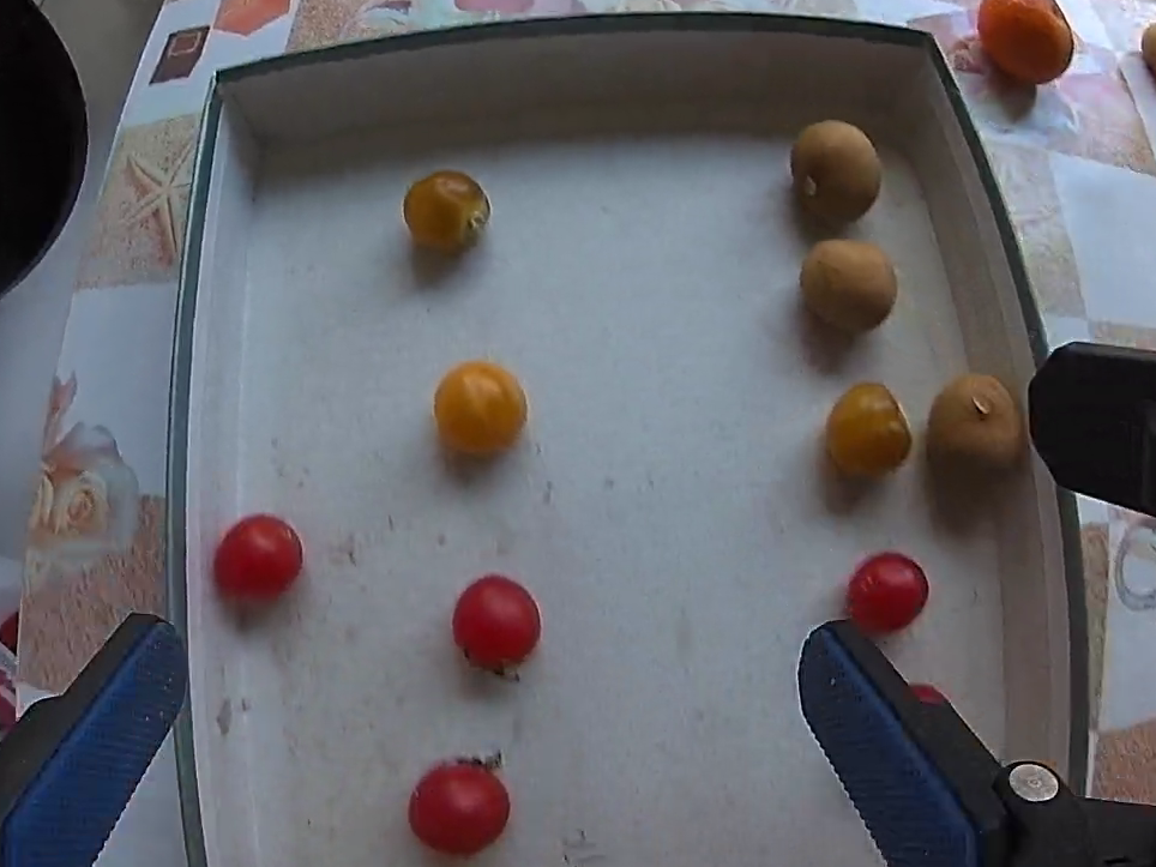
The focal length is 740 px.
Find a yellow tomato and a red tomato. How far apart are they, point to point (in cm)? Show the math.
Yellow tomato: at (477, 397), depth ≈ 16.7 cm
Red tomato: at (457, 808), depth ≈ 14.3 cm
Difference across the image ≈ 8.9 cm
Depth difference = 16.7 − 14.3 = 2.4 cm
Distance = √(difference across the image² + depth difference²) = √(8.9² + 2.4²) = 9.2 cm
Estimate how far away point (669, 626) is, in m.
0.17
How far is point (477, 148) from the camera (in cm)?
20.3
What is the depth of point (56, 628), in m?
0.19
